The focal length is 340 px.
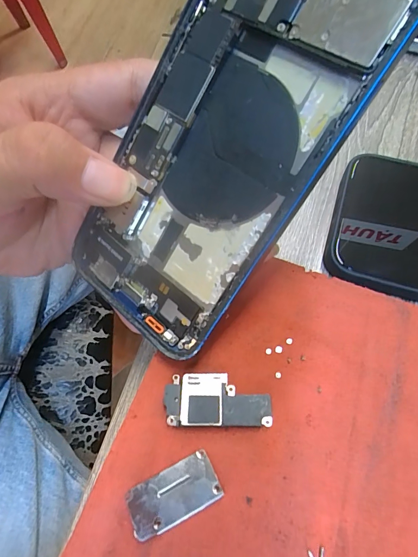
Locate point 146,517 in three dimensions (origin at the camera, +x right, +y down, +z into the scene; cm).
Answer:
(-2.0, 7.9, 11.2)

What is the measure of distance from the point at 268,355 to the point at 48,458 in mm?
333

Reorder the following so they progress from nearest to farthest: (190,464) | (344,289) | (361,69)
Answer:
(361,69) < (190,464) < (344,289)

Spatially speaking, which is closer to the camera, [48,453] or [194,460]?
[194,460]

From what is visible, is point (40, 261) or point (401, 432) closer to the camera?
point (401, 432)

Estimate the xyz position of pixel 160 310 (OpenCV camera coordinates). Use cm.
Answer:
(-1.9, 1.2, 13.3)

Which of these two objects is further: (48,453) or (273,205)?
(48,453)

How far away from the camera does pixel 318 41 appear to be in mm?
97

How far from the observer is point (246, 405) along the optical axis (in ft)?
0.396

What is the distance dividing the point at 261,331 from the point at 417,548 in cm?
8.3

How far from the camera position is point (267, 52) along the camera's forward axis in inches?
4.25

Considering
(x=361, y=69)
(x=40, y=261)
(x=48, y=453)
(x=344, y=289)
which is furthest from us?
(x=48, y=453)

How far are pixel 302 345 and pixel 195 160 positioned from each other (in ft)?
0.264

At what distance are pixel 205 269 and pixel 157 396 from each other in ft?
0.167

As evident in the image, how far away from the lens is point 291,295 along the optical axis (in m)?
0.139

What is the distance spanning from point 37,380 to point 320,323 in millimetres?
426

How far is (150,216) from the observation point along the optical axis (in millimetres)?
132

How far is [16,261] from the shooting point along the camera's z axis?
0.584ft

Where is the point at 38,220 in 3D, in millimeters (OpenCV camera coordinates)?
(-82, -28, 163)

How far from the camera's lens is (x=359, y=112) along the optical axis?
9.5cm

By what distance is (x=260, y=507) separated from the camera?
113mm

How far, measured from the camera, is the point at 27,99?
127mm

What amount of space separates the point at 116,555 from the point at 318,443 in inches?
2.99
